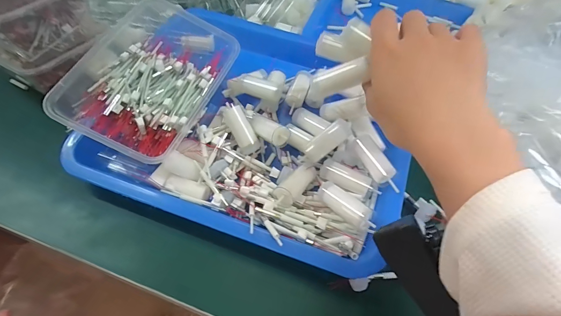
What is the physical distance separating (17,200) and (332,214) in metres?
0.32

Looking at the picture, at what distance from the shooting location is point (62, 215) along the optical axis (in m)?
0.30

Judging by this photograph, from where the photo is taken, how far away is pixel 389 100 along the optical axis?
0.688 feet

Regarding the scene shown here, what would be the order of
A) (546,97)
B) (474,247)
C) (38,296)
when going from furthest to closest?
(38,296)
(546,97)
(474,247)

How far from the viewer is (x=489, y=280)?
0.14 m

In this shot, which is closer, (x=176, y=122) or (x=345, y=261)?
(x=345, y=261)

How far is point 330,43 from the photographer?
27.2 centimetres

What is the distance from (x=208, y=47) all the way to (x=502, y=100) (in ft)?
1.07

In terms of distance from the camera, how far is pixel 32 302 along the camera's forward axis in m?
0.82

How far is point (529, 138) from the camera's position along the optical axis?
0.889 feet

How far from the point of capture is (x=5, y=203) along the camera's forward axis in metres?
0.32

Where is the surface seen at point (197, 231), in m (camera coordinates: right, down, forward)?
(-0.081, 0.071, 0.297)

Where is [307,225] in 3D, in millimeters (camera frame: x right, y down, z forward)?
(24, 60, 271)

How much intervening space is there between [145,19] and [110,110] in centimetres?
26.0

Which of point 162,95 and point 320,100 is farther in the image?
point 320,100

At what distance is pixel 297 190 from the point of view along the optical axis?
0.28 meters

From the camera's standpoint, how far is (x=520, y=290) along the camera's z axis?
131 millimetres

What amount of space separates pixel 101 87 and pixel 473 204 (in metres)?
0.32

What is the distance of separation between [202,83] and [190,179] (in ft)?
0.33

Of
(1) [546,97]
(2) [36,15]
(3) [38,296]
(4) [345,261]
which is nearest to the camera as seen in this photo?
(4) [345,261]

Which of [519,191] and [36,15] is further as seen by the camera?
[36,15]

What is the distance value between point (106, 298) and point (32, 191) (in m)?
0.68

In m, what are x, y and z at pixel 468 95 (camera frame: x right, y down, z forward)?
(0.114, -0.038, 0.186)
